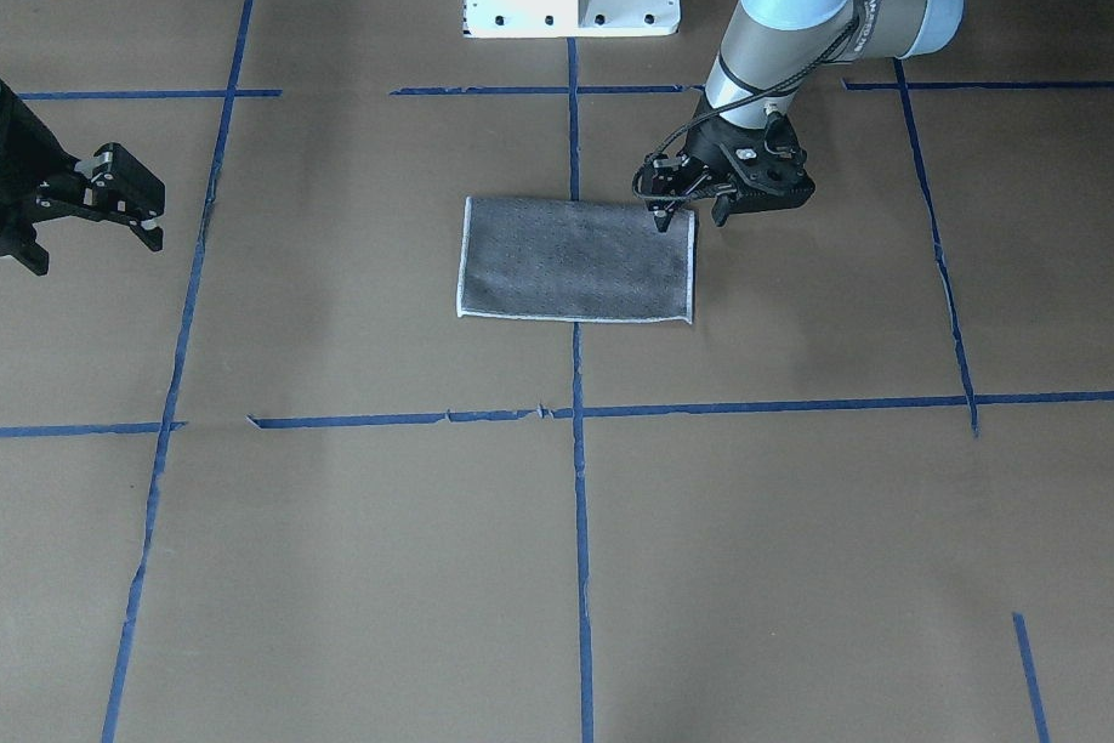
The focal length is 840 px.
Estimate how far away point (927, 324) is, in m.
0.890
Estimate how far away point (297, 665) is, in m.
0.728
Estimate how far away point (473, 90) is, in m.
0.992
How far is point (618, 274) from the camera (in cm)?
89.0
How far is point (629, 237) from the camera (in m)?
0.907
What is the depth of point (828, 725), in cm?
73.0
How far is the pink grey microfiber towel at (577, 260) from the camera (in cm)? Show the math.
Edges: (460, 256), (694, 263)
True size ~ 24.9 cm
Size in the image = sqrt((694 - 460)**2 + (263 - 256)**2) = 234 px
Depth = focal length * true size / size in the image = 840 * 24.9 / 234 = 89.4 cm
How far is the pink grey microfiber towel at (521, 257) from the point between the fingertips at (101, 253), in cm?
37.9
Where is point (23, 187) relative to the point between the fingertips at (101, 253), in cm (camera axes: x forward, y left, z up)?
-11.3, -2.0, 3.6
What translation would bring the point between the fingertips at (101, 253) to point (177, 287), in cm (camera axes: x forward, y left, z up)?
19.4, 4.4, -2.1
